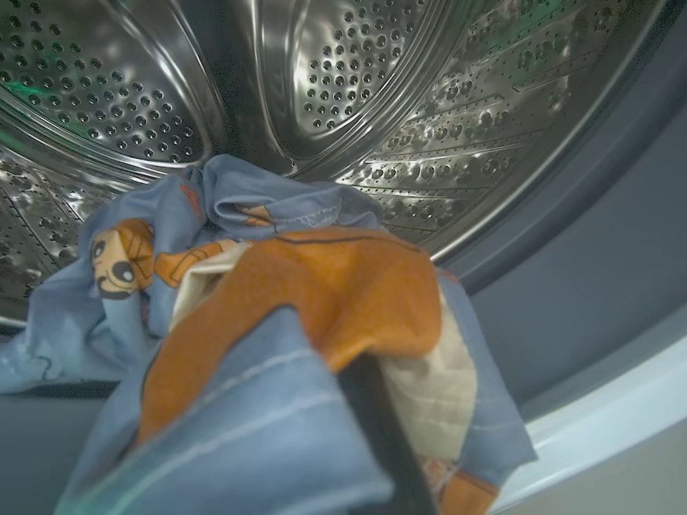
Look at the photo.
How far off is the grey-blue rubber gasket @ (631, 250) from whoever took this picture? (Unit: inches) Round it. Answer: 4 in.
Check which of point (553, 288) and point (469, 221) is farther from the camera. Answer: Point (469, 221).
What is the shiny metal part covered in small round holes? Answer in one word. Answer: Drum
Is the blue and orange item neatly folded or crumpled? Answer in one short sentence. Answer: It is crumpled.
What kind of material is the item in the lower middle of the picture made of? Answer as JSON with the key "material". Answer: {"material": "fabric"}
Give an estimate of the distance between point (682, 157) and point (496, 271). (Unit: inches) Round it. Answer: 3 in.
